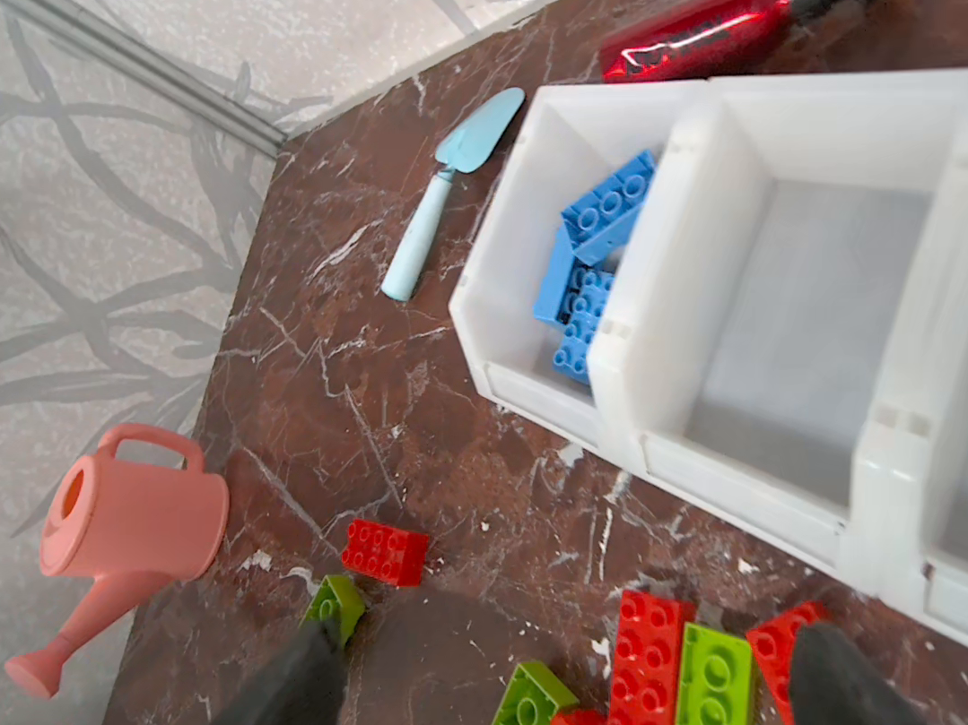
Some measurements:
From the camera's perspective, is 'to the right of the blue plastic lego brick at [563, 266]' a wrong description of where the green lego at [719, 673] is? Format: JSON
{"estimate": "no"}
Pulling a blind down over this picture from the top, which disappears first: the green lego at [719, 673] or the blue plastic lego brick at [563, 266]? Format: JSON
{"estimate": "the blue plastic lego brick"}
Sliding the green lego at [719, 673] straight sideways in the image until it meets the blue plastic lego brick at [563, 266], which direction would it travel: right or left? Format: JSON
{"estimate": "left"}
